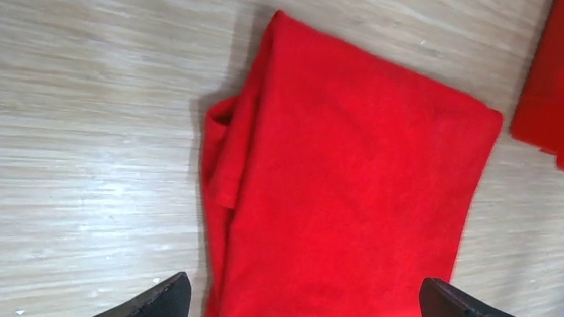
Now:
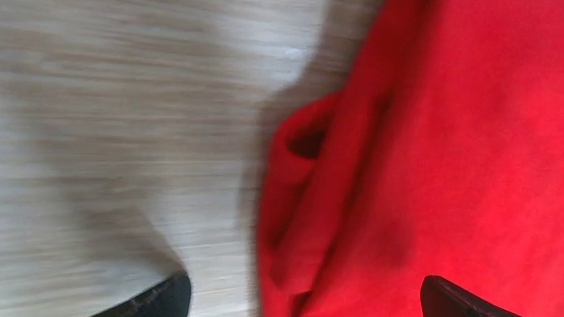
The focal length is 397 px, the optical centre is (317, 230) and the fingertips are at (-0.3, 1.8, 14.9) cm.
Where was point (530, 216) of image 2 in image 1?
[370, 173]
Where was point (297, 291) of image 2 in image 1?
[225, 205]
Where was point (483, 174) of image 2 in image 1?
[326, 141]
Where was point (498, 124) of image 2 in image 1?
[324, 110]
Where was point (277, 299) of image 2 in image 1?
[214, 216]
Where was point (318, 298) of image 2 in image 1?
[239, 215]
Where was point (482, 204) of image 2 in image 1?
[332, 161]
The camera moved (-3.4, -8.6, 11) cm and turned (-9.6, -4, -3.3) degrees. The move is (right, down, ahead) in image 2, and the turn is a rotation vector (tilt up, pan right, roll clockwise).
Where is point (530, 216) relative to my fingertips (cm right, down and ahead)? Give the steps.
In image 1: (370, 173)
Lens distortion: small
Without the rotation = (370, 173) rotated by (9.6, 4, 3.3) degrees = (407, 106)
Shift in x = 407 - 530 = -123 px
Pixels from centre = 407 - 317 = 90 px
Depth = (focal length × move right - pixels from centre × move ahead) / shift = (397 × (-3.4) - 90 × 11) / (-123) = (-1349.8 - 990) / (-123) = -2339.8 / (-123) = 19.0 cm
Right of the camera = (x - centre x) × depth / focal length = (530 - 317) × 19.0 / 397 = 10.2 cm
Down from the camera = (y - centre y) × depth / focal length = (216 - 230) × 19.0 / 397 = -0.7 cm
Offset = (right, down, depth) - fingertips = (10.2, -0.7, 19.0) - (-0.3, 1.8, 14.9) = (10.5, -2.5, 4.1) cm
Between the fingers? no
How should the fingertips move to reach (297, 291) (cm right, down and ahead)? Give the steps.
In image 1: (225, 205)
Lens distortion: small
Without the rotation = (225, 205) rotated by (9.6, 4, 3.3) degrees = (255, 133)
Shift in y = 133 - 291 = -158 px
Pixels from centre = 133 - 230 = -97 px
Depth = (focal length × move down - pixels from centre × move ahead) / shift = (397 × (-8.6) - (-97) × 11) / (-158) = (-3414.2 - (-1067)) / (-158) = -2347.2 / (-158) = 14.9 cm
Right of the camera = (x - centre x) × depth / focal length = (297 - 317) × 14.9 / 397 = -0.8 cm
Down from the camera = (y - centre y) × depth / focal length = (291 - 230) × 14.9 / 397 = 2.3 cm
Offset = (right, down, depth) - fingertips = (-0.8, 2.3, 14.9) - (-0.3, 1.8, 14.9) = (-0.5, 0.5, 0.0) cm
Between the fingers? yes
